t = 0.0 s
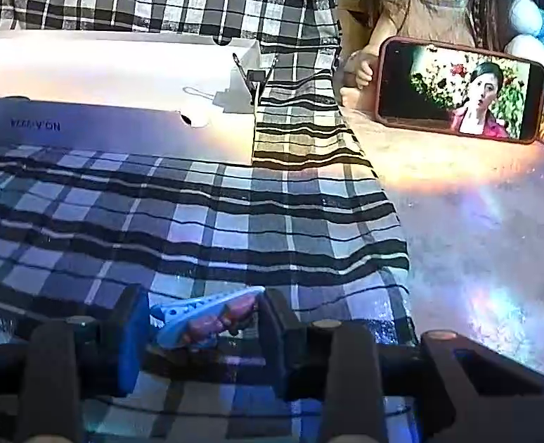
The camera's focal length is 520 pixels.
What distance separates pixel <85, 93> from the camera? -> Pixel <85, 93> appears at a camera distance of 17.1 inches.
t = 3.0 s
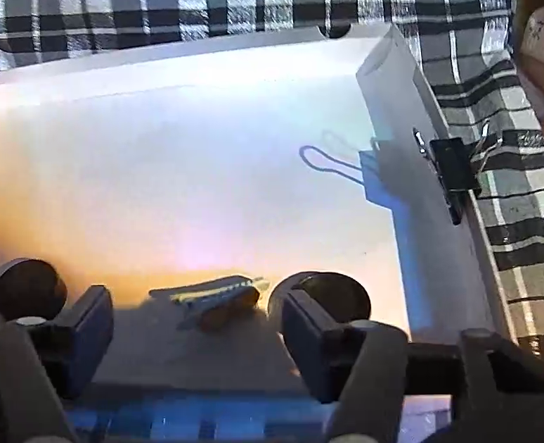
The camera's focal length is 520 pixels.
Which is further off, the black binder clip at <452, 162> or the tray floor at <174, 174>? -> Depth comparison of the black binder clip at <452, 162> and the tray floor at <174, 174>: the farther is the tray floor.
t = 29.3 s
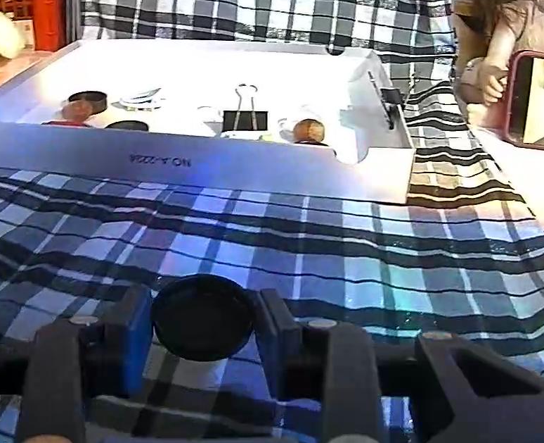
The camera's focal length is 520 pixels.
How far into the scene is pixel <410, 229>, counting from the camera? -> Looking through the camera, pixel <410, 229> is about 11.3 inches away.
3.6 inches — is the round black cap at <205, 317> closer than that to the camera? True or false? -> false
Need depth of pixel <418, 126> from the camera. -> From where the picture was taken, pixel <418, 126> is about 16.2 inches away.
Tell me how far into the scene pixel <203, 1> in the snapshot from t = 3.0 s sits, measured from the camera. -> The camera depth at pixel <203, 1> in the snapshot from t = 3.0 s is 12.4 inches.
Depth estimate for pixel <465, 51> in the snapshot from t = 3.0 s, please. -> Seen from the camera, pixel <465, 51> in the snapshot from t = 3.0 s lies at a depth of 12.4 inches.
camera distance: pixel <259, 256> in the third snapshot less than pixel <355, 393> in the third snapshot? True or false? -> false
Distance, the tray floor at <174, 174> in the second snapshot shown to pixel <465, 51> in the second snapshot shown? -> The segment joining the tray floor at <174, 174> in the second snapshot shown and pixel <465, 51> in the second snapshot shown has a length of 8.0 inches.
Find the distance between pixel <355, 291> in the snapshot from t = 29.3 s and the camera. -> Measured from the camera, pixel <355, 291> in the snapshot from t = 29.3 s is 9.5 inches away.
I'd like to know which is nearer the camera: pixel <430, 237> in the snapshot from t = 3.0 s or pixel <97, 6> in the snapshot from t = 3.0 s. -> Depth-wise, of pixel <430, 237> in the snapshot from t = 3.0 s and pixel <97, 6> in the snapshot from t = 3.0 s, the nearer is pixel <430, 237> in the snapshot from t = 3.0 s.
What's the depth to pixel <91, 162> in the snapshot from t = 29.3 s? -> The estimated depth of pixel <91, 162> in the snapshot from t = 29.3 s from the camera is 12.2 inches.
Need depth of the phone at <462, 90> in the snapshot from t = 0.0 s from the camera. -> The phone at <462, 90> in the snapshot from t = 0.0 s is at a depth of 17.5 inches.
